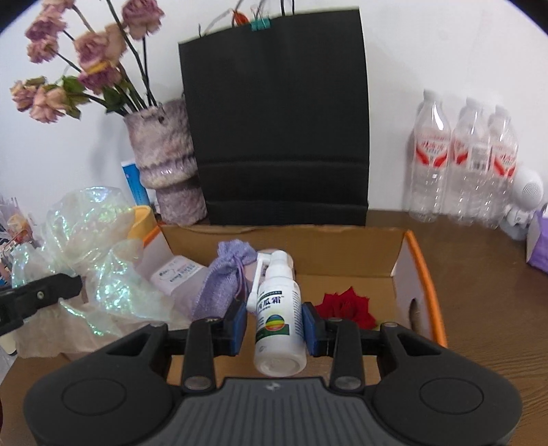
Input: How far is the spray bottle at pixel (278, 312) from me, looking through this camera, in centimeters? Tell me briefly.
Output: Estimated at 12.8 centimeters.
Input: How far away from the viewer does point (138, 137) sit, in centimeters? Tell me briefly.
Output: 35.6 centimeters, roughly.
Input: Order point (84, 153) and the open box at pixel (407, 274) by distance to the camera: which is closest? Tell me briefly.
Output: Should be the open box at pixel (407, 274).
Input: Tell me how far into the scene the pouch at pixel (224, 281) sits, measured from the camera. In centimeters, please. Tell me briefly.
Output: 23.8 centimeters from the camera.
